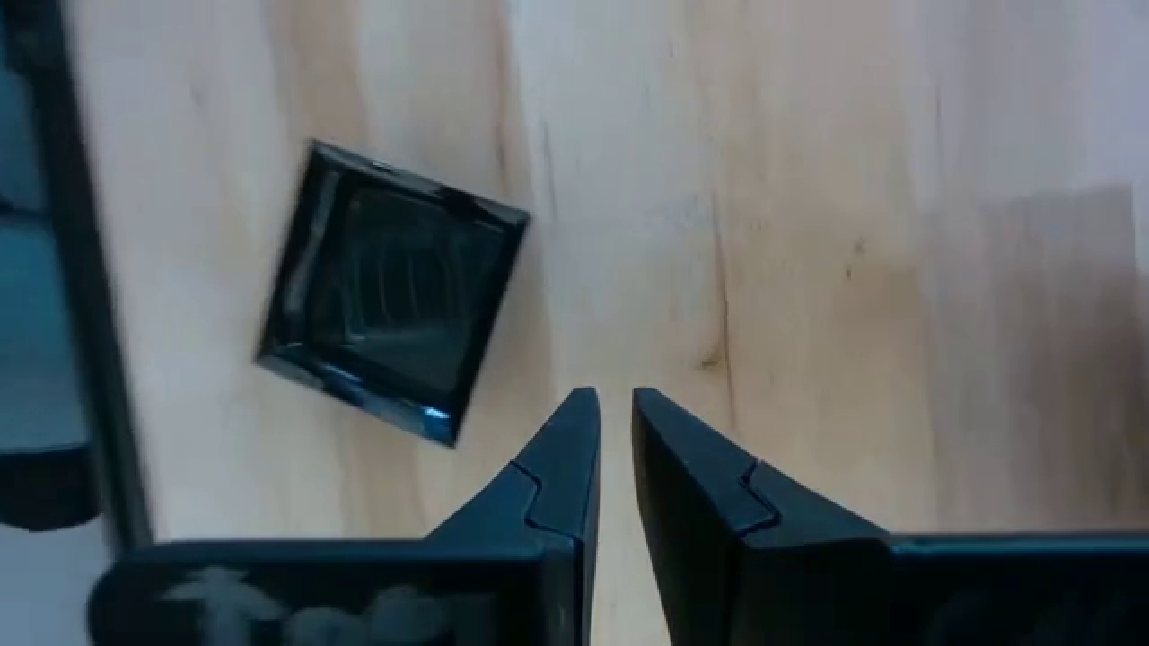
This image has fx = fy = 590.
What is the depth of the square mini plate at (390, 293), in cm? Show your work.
Physical size ≈ 6.5 cm
Edge pixels: (349, 400), (422, 179)
Apparent size = √((422 - 349)² + (400 - 179)²) = 233 px
Distance = focal length × physical size / apparent size = 590 × 6.5 / 233 = 16.5 cm
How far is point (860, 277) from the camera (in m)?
0.14
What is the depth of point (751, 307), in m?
0.14
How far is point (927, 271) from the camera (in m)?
0.13
